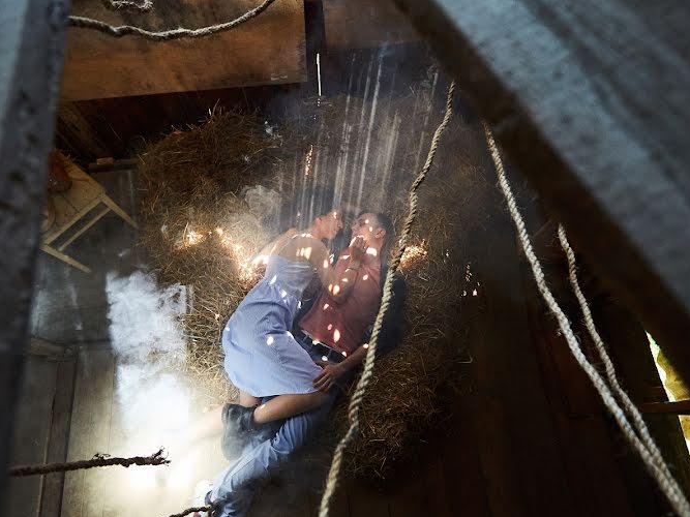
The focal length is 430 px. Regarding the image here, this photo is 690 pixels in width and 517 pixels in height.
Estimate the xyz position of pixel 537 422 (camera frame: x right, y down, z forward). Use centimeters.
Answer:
(138, 118, 309)

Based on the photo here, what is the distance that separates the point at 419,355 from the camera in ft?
9.75

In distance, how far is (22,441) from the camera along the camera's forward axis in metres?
2.98

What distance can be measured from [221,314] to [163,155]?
1410 mm

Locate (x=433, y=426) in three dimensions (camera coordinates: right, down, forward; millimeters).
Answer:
(604, 1150, 2910)

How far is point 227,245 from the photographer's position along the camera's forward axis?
3394mm

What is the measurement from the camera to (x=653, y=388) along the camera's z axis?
3064mm

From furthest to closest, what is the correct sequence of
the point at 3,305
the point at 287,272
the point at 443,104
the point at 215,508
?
the point at 443,104
the point at 287,272
the point at 215,508
the point at 3,305

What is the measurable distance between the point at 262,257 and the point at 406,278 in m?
1.14

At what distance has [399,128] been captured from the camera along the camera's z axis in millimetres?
3713

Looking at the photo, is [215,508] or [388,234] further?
[388,234]

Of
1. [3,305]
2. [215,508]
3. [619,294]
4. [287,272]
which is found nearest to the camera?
[3,305]

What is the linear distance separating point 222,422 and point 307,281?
1144 mm

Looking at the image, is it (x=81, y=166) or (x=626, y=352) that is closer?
(x=626, y=352)

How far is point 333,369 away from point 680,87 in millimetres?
2538

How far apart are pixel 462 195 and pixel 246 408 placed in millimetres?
2312

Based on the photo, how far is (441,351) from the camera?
3017 mm

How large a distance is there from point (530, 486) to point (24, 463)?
3486 millimetres

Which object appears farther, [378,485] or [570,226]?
[378,485]

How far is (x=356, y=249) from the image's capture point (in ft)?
11.2

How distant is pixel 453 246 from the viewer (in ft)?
11.1

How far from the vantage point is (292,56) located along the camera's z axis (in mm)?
2626

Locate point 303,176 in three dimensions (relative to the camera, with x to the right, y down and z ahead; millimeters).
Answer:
(-359, -699, 3706)
